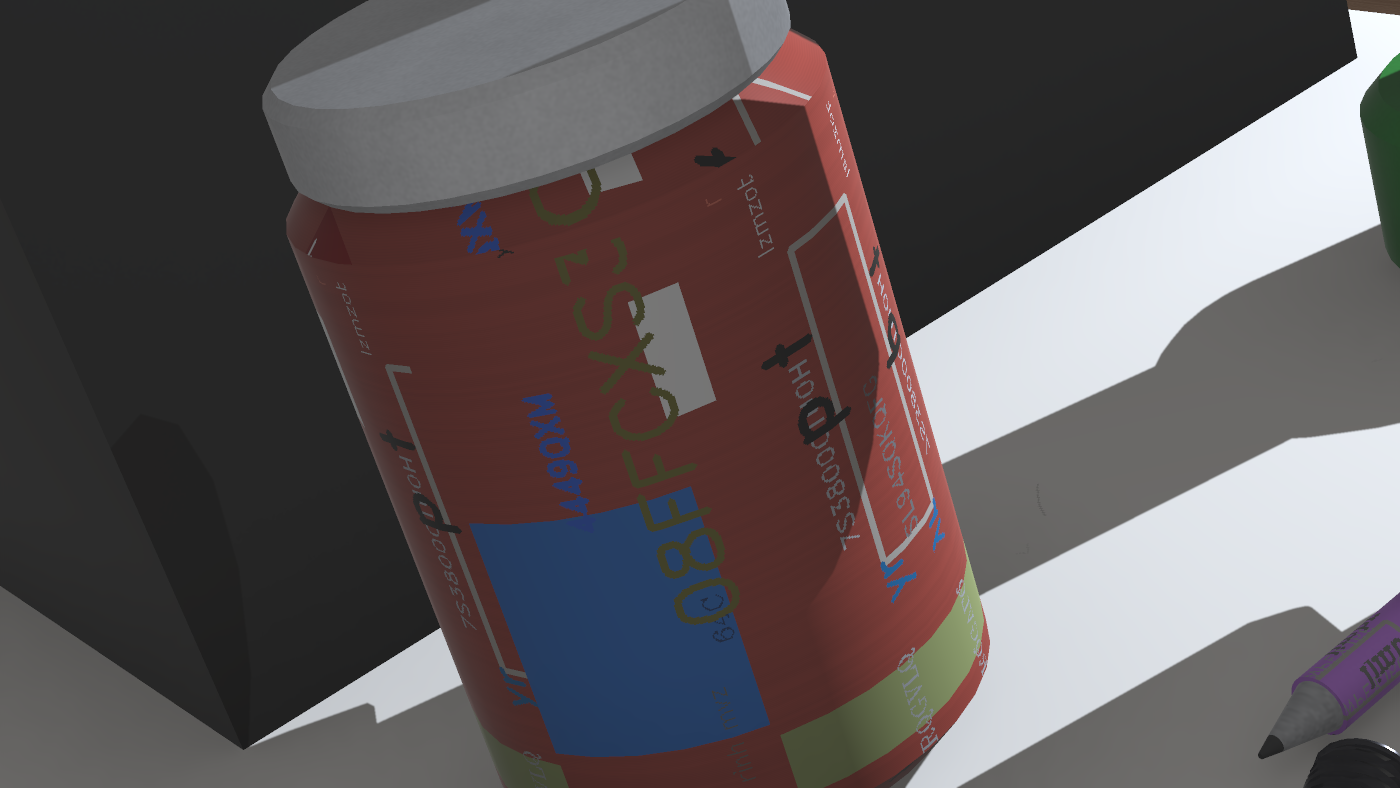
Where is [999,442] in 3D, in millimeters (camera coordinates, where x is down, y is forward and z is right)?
(9, 452, 54)

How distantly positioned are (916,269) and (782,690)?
17.3 cm

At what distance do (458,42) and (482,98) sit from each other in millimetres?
24

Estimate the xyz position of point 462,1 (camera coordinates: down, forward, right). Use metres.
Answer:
(-0.055, 0.352, -0.034)

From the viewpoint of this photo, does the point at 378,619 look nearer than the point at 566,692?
No

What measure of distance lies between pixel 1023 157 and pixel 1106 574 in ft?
0.448

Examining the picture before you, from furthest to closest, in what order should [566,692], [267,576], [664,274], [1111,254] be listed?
[1111,254]
[267,576]
[566,692]
[664,274]

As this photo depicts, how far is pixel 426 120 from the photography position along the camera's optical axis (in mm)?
313

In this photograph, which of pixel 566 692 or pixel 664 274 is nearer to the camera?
pixel 664 274

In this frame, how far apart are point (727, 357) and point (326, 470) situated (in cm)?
12.6

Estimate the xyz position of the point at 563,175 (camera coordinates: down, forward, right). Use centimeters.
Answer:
(-2.8, 31.7, -1.7)

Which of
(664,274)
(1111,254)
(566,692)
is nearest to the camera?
(664,274)

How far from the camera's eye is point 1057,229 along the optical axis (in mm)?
523

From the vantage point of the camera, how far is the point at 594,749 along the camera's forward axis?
352 millimetres

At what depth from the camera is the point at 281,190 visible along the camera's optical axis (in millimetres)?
417

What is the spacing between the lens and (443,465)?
13.30 inches

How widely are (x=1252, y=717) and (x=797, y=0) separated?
0.179 m

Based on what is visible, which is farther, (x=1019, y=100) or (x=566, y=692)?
(x=1019, y=100)

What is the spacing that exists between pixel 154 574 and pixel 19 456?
0.169ft

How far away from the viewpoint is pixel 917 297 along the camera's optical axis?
50.4 cm

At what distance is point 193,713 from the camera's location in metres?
0.448

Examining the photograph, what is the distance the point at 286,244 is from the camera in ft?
1.376

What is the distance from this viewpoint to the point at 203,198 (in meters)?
0.409
